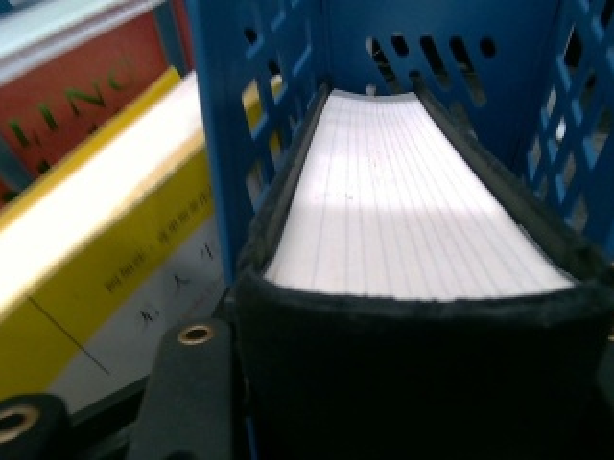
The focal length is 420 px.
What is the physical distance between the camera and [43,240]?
0.088 m

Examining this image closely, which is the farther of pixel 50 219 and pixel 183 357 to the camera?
pixel 50 219

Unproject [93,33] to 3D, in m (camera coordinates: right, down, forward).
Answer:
(-0.058, -0.054, 0.118)

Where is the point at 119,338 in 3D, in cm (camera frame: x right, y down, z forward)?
(-4.4, 2.6, 10.3)

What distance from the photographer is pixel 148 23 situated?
13.1cm

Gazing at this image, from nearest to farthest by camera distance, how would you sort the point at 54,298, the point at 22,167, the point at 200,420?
1. the point at 200,420
2. the point at 54,298
3. the point at 22,167

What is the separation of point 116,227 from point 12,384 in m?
0.034

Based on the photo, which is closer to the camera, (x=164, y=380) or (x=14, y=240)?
(x=164, y=380)

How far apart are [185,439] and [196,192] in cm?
6.6

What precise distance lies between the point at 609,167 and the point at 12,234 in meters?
0.120

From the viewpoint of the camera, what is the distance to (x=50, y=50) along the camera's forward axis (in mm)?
111

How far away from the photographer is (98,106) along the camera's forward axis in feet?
0.398

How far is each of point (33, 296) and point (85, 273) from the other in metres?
0.010

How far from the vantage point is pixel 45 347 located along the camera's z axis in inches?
3.39

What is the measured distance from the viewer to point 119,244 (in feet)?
0.312

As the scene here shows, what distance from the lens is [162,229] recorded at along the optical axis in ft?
0.343

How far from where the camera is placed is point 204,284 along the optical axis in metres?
0.127

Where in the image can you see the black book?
(415,206)
